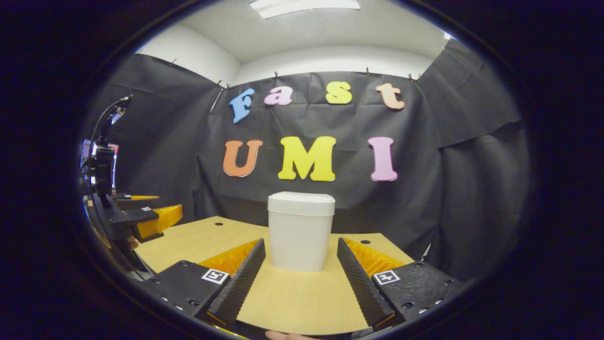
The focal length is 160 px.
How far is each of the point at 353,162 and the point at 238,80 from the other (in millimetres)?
1656

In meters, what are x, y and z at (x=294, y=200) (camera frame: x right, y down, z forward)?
(-0.028, 0.082, 0.420)

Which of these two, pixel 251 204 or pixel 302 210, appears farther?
pixel 251 204

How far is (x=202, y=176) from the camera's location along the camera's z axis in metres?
1.00

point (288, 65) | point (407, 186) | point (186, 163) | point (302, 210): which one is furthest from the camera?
point (288, 65)

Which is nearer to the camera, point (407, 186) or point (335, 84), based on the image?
point (407, 186)

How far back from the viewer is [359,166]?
2.762ft

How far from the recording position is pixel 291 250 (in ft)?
1.38

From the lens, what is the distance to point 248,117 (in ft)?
3.44

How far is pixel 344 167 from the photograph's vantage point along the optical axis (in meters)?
0.87

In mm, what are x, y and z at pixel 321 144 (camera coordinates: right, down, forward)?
(105, -215, 912)

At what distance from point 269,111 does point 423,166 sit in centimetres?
116.1

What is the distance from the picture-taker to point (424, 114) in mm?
720

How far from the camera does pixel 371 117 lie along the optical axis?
855mm

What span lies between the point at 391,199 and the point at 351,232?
0.33m

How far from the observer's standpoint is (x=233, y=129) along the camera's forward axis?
41.25 inches

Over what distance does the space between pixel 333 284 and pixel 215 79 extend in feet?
6.26

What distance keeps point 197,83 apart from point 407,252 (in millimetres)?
2239

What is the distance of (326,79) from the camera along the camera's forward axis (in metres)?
0.97

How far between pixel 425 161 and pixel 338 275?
34.65 inches

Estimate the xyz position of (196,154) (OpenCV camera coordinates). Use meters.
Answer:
(-0.871, -0.190, 0.980)

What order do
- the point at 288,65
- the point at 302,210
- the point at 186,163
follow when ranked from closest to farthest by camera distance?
the point at 302,210 < the point at 186,163 < the point at 288,65

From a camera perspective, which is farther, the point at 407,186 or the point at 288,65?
the point at 288,65
